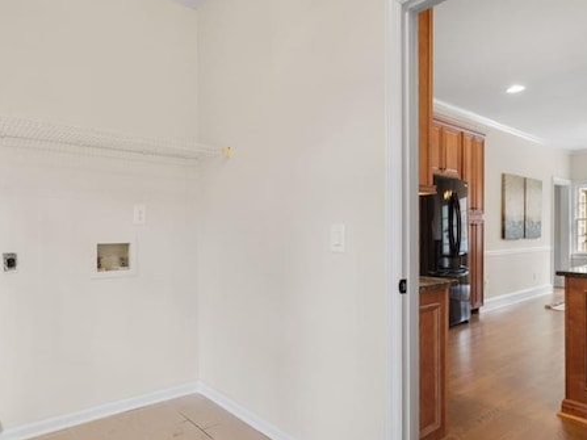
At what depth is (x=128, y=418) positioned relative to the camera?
8.01ft

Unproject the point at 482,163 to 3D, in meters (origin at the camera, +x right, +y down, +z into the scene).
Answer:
(2.55, -0.76, 6.03)

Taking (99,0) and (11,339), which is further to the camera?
(99,0)

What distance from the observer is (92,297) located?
2440 mm

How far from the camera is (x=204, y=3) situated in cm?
292

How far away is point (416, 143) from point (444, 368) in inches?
46.5

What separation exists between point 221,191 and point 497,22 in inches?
95.6

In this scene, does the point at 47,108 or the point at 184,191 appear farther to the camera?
the point at 184,191

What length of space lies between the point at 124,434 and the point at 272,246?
1381 millimetres

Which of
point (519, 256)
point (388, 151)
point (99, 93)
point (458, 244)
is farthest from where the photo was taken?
point (519, 256)

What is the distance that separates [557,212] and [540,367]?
6.21 m

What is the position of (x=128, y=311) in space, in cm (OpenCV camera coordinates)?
(-109, 60, 260)

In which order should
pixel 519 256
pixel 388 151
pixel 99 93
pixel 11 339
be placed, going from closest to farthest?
1. pixel 388 151
2. pixel 11 339
3. pixel 99 93
4. pixel 519 256

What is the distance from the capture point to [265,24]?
241cm

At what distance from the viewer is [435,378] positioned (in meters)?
2.12

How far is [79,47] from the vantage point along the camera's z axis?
8.01 ft

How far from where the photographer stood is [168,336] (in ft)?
9.14

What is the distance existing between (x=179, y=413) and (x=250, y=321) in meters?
0.78

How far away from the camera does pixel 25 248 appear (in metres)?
2.18

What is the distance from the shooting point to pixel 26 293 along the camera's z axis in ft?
7.16

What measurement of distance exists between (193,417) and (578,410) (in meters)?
2.43

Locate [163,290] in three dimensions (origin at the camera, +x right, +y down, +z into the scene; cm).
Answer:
(-90, 49, 277)

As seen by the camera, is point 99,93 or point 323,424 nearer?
point 323,424
